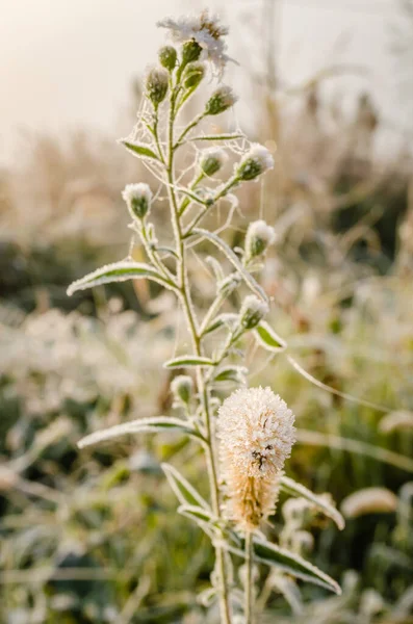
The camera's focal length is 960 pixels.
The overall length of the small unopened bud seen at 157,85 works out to 0.5 inches.
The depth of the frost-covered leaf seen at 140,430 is 12.1 inches.
